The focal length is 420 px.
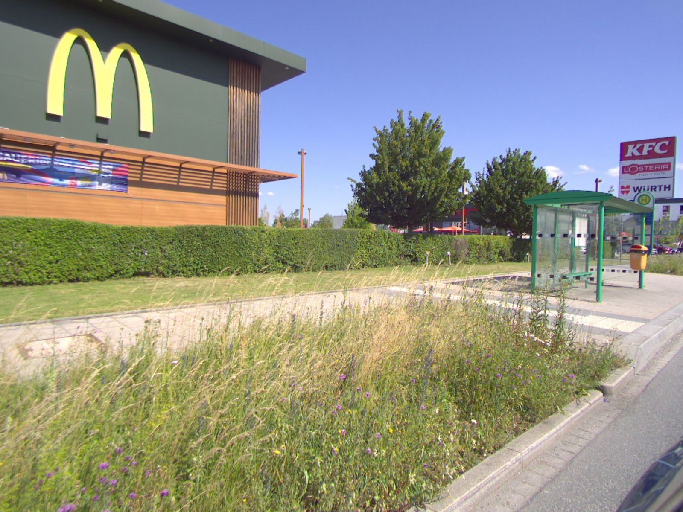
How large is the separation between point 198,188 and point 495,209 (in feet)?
54.9

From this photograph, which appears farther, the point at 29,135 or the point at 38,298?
the point at 29,135

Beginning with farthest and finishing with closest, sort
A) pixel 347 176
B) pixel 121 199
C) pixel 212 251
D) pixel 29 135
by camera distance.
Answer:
1. pixel 347 176
2. pixel 121 199
3. pixel 29 135
4. pixel 212 251

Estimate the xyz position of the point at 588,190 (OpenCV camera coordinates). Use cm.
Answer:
(582, -148, 1013)

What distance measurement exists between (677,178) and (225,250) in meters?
89.8

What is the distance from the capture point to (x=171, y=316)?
654cm

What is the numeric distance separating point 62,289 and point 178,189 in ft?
30.1

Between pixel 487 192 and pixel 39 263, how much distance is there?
2204cm

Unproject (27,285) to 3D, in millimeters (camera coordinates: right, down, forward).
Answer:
(-6725, 610, 8888)

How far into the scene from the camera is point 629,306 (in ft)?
30.4

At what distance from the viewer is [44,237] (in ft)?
29.3

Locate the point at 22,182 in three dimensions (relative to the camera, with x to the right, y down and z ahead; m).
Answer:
(-10.37, -2.29, 13.46)

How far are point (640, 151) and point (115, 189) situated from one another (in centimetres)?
9102

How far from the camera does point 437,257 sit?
19.1 metres

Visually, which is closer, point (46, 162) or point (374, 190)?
point (46, 162)

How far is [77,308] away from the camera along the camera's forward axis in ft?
21.9

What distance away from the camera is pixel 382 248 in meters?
16.6

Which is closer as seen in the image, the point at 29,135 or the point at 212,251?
the point at 212,251

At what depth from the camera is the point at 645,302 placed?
1000 cm

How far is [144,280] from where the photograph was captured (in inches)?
399

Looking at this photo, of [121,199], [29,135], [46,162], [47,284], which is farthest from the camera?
[121,199]

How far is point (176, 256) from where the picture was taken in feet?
36.0

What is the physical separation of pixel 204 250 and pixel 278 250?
7.99 feet
